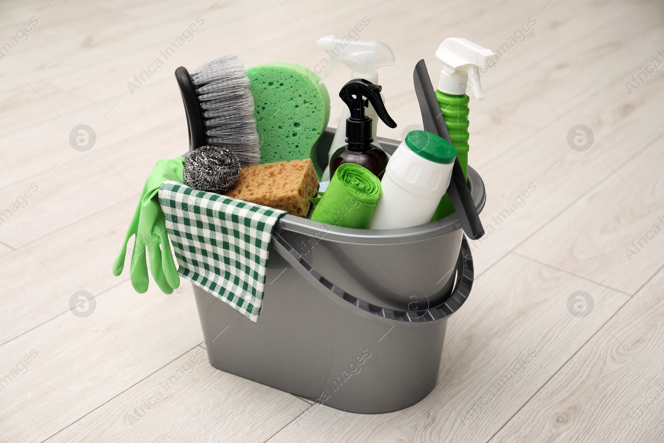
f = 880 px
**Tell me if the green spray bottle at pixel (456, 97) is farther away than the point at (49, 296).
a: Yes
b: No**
b

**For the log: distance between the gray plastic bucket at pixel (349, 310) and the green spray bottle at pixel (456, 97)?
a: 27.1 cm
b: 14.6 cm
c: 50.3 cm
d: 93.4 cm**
a

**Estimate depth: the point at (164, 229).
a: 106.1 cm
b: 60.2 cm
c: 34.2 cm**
a

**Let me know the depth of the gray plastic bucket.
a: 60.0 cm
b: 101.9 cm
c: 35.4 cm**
b

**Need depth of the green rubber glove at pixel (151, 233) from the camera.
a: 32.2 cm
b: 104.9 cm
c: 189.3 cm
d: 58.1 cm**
b

